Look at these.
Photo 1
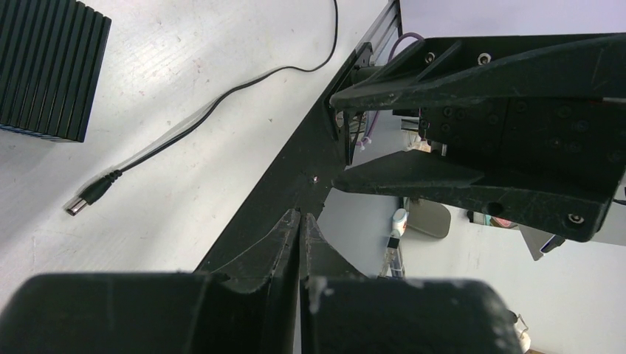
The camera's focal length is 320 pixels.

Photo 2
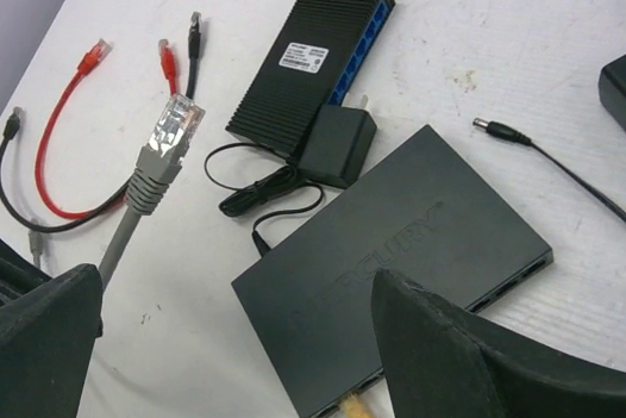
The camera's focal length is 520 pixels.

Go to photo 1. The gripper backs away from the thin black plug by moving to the right.
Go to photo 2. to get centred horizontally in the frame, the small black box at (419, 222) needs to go left.
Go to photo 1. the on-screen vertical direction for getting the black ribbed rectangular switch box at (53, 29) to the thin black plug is down
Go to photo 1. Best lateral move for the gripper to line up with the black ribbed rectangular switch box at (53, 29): left.
